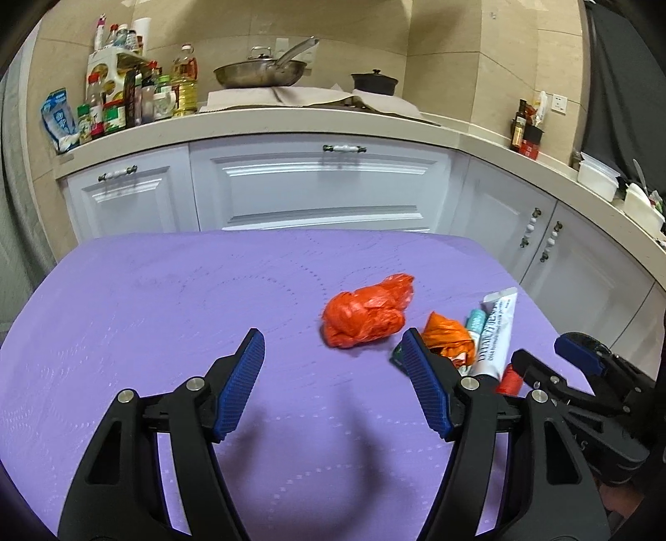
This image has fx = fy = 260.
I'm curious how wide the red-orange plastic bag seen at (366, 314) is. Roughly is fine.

0.05 m.

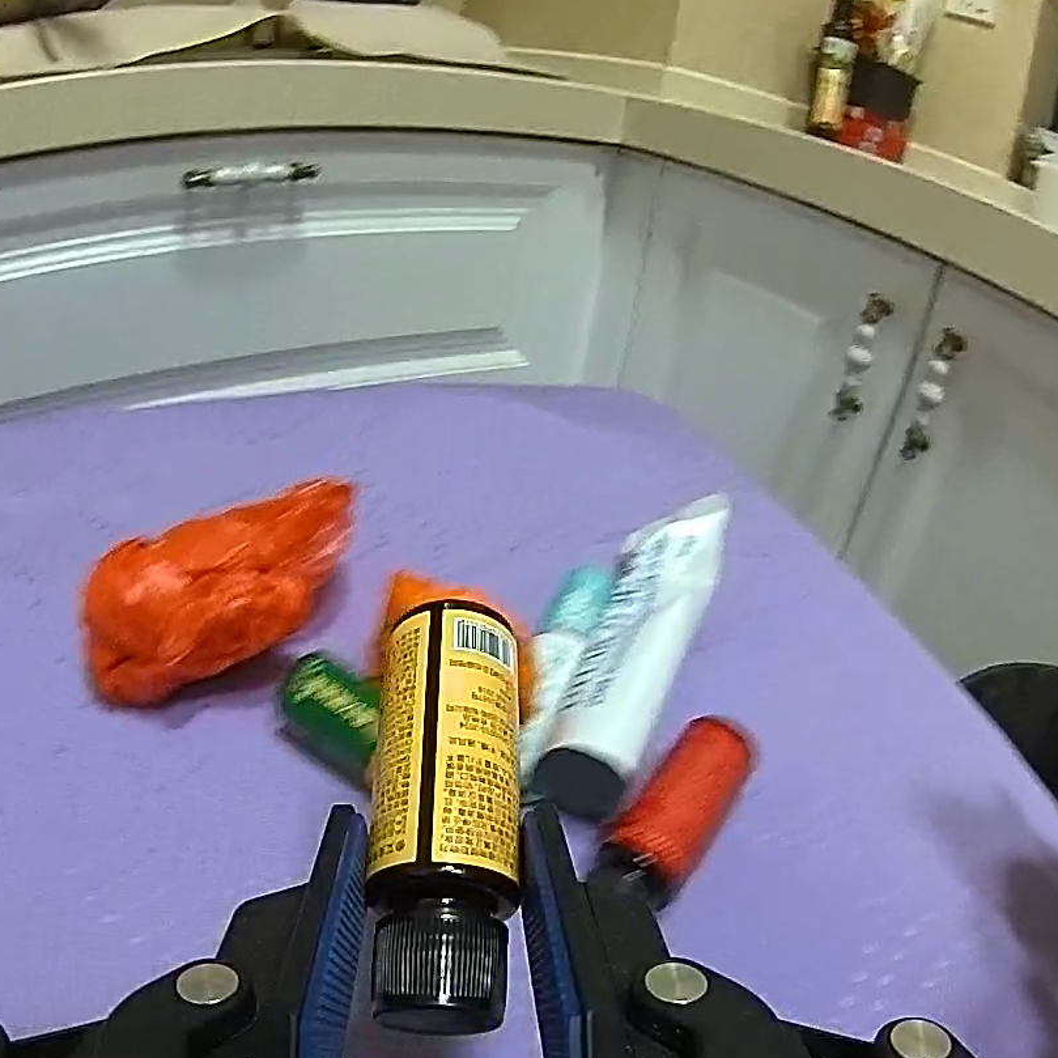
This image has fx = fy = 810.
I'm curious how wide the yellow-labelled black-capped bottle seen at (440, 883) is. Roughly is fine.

0.02 m.

